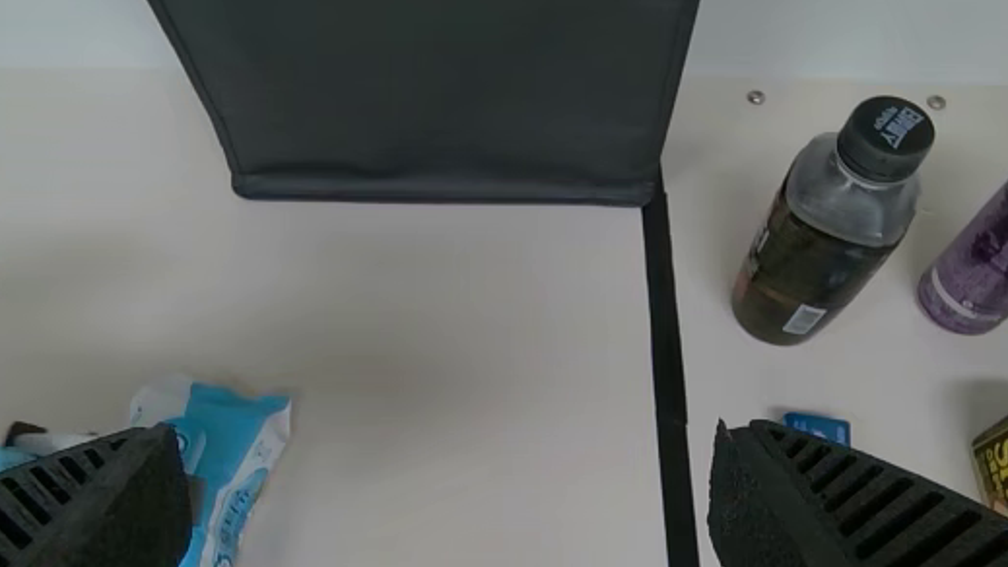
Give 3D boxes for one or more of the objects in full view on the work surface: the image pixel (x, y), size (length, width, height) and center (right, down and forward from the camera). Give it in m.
dark plastic bottle: [847, 200], [0.062, 0.052, 0.167], [0.175, -0.019, 0.436] m

